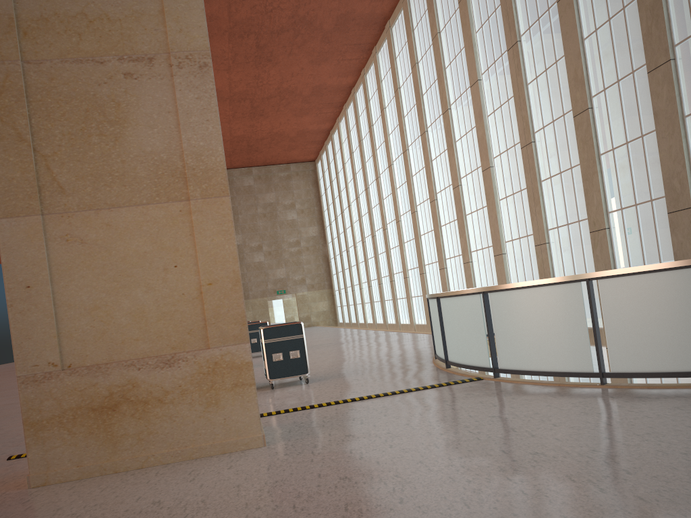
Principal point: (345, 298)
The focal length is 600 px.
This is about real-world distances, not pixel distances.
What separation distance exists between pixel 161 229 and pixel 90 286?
1.20m

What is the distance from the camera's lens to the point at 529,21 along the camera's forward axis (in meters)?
19.8

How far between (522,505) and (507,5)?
20.3 meters

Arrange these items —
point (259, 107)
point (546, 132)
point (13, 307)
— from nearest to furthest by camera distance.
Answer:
point (13, 307)
point (546, 132)
point (259, 107)

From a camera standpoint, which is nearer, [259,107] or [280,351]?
[280,351]

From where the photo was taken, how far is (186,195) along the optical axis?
27.1ft

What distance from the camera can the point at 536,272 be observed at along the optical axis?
2161 centimetres

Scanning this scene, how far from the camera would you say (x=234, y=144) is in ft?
175

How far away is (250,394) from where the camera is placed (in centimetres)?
829

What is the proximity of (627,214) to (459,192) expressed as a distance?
11196 millimetres

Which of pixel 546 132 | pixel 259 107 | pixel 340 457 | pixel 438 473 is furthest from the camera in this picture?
pixel 259 107

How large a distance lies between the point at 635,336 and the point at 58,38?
30.0 ft

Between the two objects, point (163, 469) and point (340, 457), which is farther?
point (163, 469)

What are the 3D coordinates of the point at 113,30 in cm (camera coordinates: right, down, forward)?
(-317, -366, 816)

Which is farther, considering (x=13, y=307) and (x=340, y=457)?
(x=13, y=307)

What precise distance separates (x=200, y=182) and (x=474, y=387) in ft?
19.5

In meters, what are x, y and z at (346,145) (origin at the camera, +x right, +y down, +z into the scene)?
(0.08, -12.41, 48.47)

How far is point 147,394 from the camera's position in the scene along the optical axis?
26.4 ft

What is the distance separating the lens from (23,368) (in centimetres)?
777

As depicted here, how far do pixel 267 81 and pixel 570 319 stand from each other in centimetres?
3503

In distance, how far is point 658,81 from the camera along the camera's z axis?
47.3 ft

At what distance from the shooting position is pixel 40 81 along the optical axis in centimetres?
796

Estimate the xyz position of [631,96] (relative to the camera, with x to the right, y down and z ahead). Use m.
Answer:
(7.48, -5.26, 15.59)
